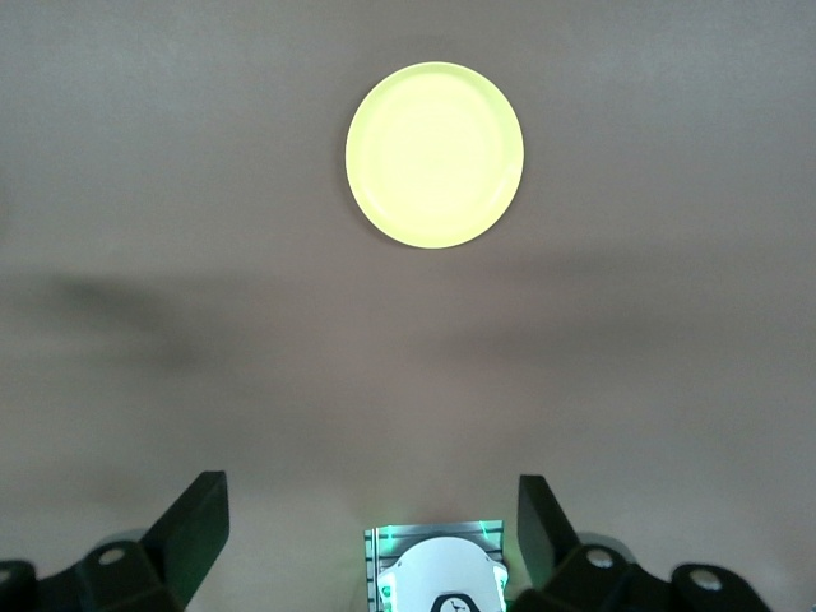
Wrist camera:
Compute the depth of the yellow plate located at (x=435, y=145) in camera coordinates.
51.6 centimeters
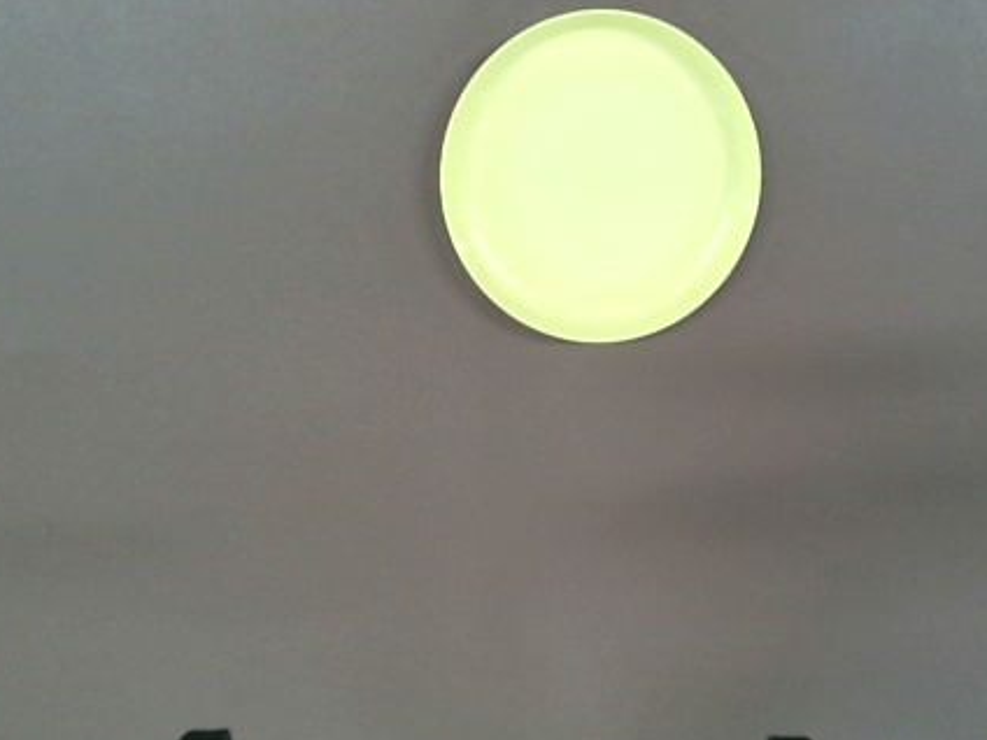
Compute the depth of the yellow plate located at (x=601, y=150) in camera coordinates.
52.1 centimeters
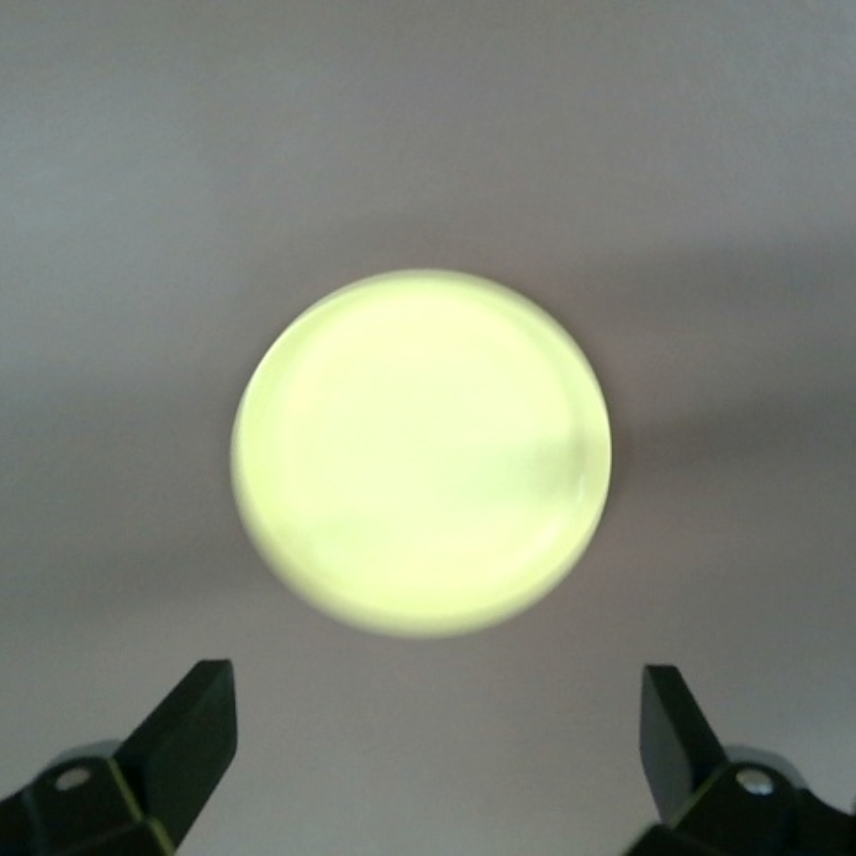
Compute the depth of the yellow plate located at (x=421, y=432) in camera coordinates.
35.1 centimeters
